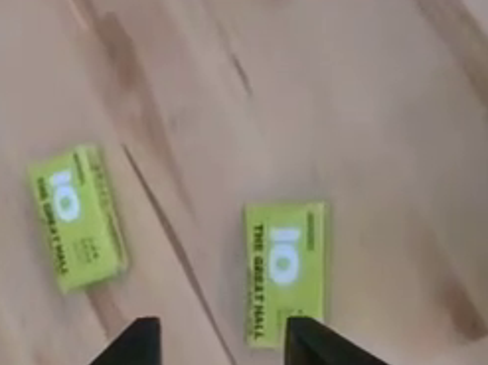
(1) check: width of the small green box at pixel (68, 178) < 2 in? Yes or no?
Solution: Yes.
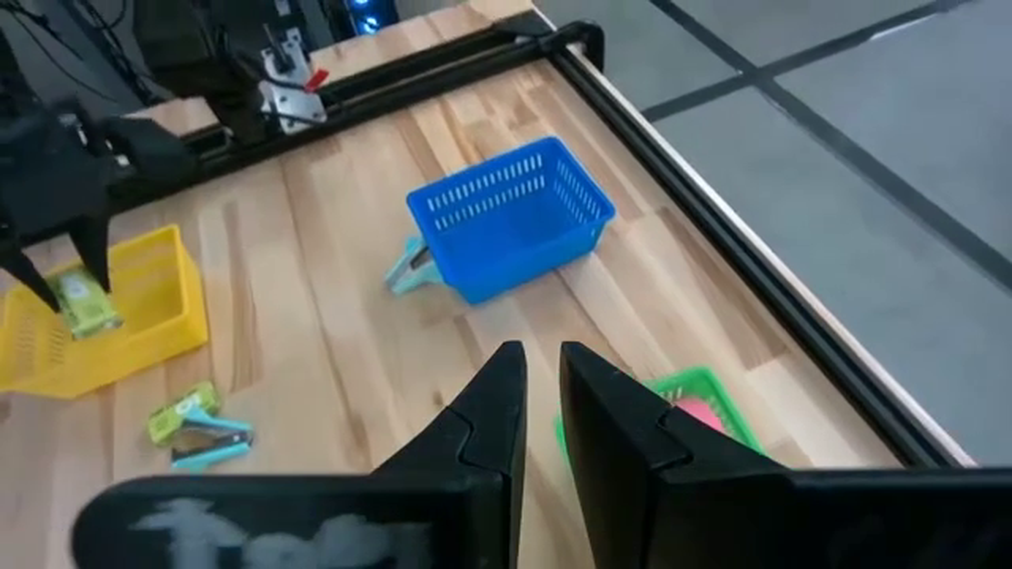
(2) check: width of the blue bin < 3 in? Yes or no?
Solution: No.
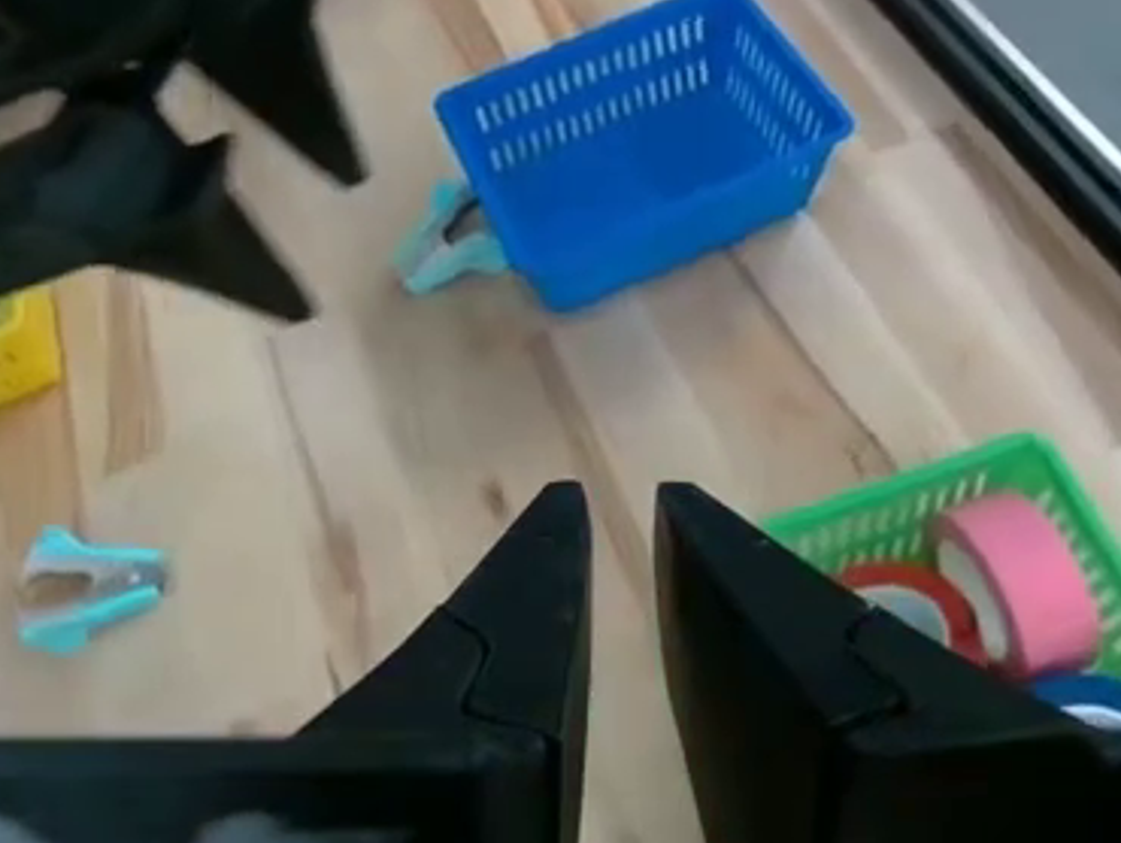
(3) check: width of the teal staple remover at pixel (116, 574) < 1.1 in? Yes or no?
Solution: No.
